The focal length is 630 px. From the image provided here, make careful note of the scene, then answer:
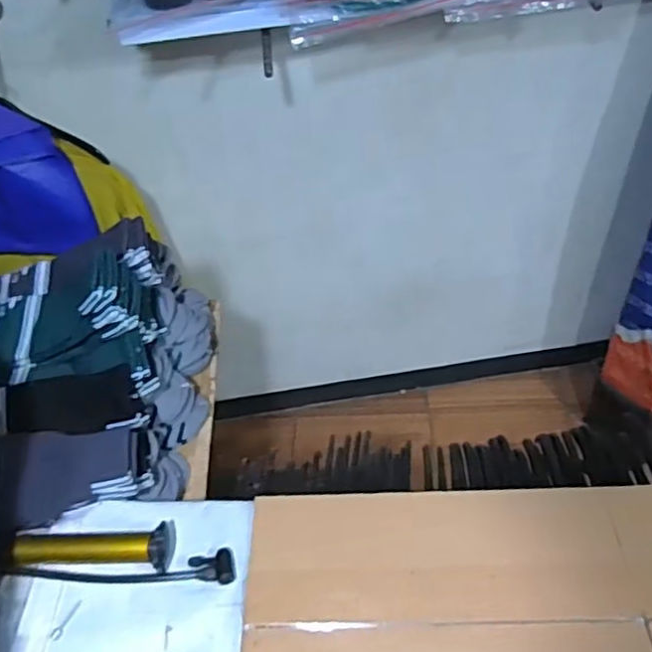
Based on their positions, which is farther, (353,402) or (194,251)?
(353,402)

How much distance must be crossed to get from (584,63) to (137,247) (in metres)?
1.159

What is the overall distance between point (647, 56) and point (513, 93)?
0.305 meters

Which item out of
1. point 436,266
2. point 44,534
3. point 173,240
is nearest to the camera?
point 44,534

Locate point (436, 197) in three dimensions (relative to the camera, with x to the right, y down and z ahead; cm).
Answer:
(29.6, -35.1, 163.8)

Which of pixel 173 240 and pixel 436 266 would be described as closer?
pixel 173 240

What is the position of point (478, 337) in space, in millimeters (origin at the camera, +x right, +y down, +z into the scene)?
(446, 21, 1830)

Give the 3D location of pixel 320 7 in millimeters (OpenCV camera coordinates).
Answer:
(-8, -518, 975)

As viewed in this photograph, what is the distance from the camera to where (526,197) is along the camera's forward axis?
162.1cm

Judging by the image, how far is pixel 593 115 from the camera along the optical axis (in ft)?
4.809

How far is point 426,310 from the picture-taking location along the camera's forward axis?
1.804m

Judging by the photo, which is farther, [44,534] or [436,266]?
[436,266]

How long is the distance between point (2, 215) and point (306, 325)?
84.8 cm

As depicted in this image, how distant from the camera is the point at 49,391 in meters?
0.754

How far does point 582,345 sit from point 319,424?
793 mm

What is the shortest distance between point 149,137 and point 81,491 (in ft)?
3.096

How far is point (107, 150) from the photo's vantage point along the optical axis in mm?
1403

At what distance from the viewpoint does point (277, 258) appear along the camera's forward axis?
1.674 m

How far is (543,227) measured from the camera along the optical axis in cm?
166.1

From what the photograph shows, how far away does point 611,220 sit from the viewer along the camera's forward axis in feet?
5.324

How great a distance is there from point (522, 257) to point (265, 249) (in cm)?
70.3

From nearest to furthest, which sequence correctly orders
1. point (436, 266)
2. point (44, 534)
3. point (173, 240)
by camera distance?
point (44, 534), point (173, 240), point (436, 266)

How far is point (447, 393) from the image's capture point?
6.133ft
